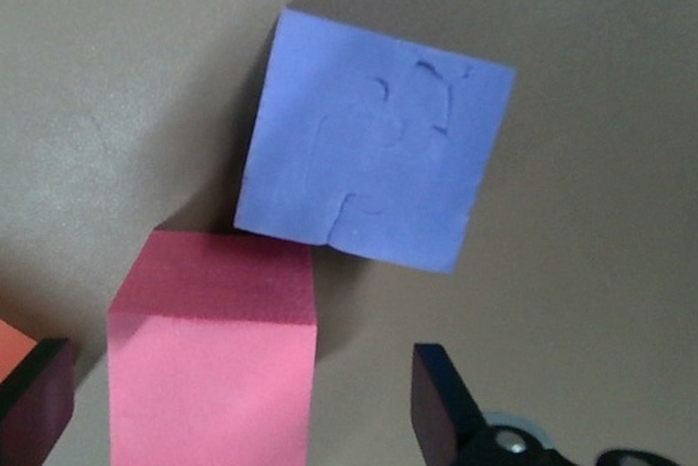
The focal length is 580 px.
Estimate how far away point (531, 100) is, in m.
0.21
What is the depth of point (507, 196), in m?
0.22
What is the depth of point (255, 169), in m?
0.15
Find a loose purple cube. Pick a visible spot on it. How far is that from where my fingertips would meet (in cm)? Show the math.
Where the fingertips would meet: pixel (242, 373), depth ≈ 16.4 cm
Loose purple cube: pixel (376, 142), depth ≈ 15.1 cm
Forward = object depth − fingertip depth = 15.1 − 16.4 = -1.3 cm
Right of the fingertips ≈ 3.6 cm
Down from the fingertips ≈ -6.5 cm
Distance = √(forward² + right² + down²) = √((-1.3)² + 3.6² + (-6.5)²) = 7.5 cm
